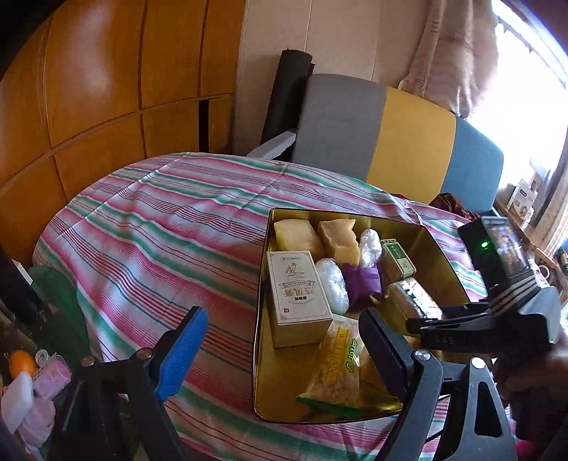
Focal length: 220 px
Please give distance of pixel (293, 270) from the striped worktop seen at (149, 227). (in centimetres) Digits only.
27.1
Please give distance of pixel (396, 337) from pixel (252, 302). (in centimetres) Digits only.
19.7
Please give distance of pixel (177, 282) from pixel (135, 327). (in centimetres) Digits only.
8.4
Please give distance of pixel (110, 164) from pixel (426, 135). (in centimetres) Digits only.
131.1
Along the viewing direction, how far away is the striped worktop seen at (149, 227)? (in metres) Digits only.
0.331
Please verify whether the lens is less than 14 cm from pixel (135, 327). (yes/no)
No
